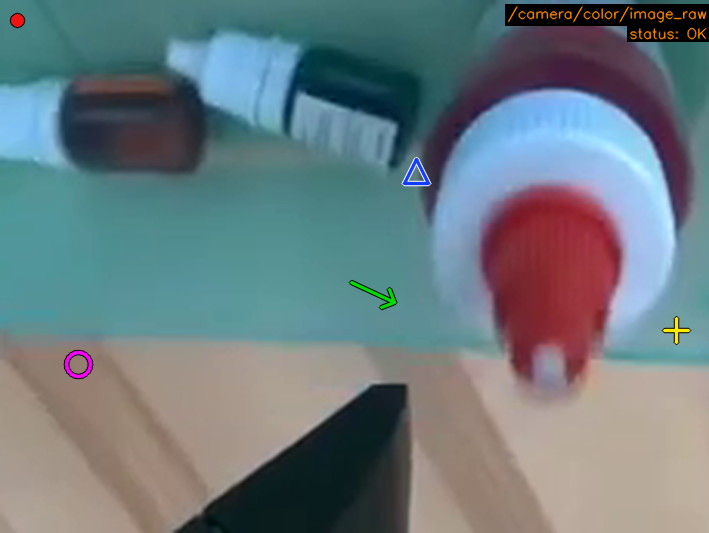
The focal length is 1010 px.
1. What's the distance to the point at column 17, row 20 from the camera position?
21.7 cm.
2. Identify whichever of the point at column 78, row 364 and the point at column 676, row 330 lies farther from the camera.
I think the point at column 78, row 364.
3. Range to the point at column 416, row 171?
It's roughly 21.3 cm from the lens.
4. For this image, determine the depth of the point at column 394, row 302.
Looks like 22.7 cm.
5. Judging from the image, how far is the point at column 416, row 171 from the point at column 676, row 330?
About 6.7 cm apart.
